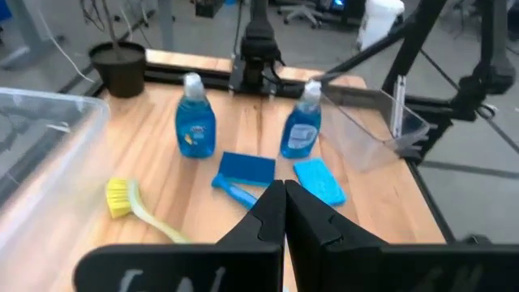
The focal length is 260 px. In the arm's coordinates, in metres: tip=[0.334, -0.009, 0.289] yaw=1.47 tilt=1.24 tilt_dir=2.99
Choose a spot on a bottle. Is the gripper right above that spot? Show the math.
Bottle: pixel (195, 120)
Spot straight below the gripper: below the picture
Gap right in the picture ≈ -0.103 m
Gap up in the picture ≈ 0.310 m
Picture right, in the arm's axes = (cos(yaw), sin(yaw)) = (cos(1.47), sin(1.47)) = (0.101, 0.995)
Picture up, in the arm's axes = (-sin(yaw), cos(yaw)) = (-0.995, 0.101)
Move = gap right × picture right + gap up × picture up = -0.103 × (0.101, 0.995) + 0.310 × (-0.995, 0.101) = (-0.319, -0.071) m
Goal = tip + move = (0.334, -0.009) + (-0.319, -0.071) = (0.015, -0.080) m
Length of the move = √((-0.319)² + (-0.071)²) = 0.327 m
Lined up (within 0.02 m)? 0.327 ≥ 0.02, so no
